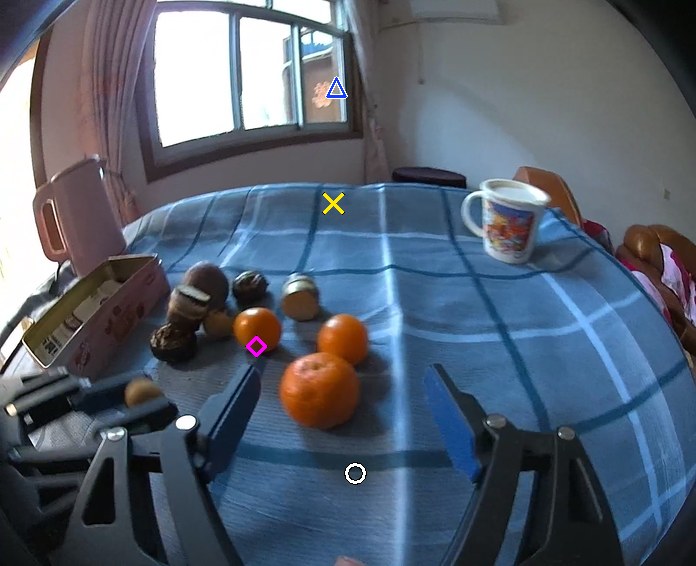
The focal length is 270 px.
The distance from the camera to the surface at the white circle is 122 millimetres.
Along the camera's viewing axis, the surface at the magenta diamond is 190 millimetres out.
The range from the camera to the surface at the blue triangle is 1805 millimetres.
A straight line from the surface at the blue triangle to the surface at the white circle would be 2568 millimetres long.
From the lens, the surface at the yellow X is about 407 millimetres away.
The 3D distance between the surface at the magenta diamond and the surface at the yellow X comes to 291 millimetres.
